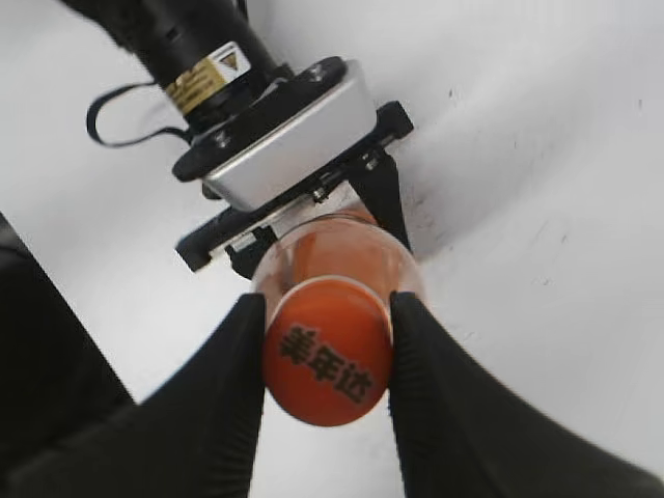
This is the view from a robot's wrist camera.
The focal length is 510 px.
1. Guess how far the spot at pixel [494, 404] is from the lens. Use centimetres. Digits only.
7.5
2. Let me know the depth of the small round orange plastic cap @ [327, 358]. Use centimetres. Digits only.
10.1
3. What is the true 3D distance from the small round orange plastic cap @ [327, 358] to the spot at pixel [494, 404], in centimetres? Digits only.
3.6
